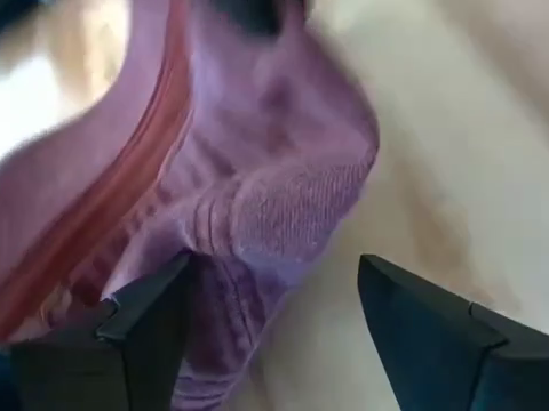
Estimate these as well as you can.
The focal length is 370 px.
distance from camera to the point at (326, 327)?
About 140 mm.
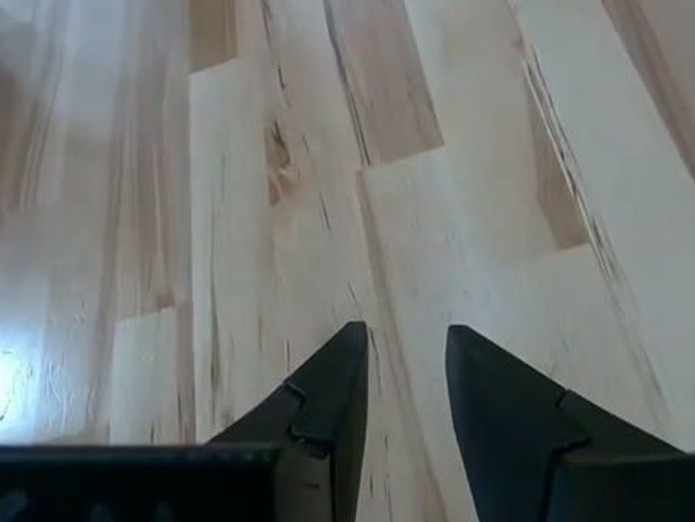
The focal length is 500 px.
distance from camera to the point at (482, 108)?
About 227 mm.
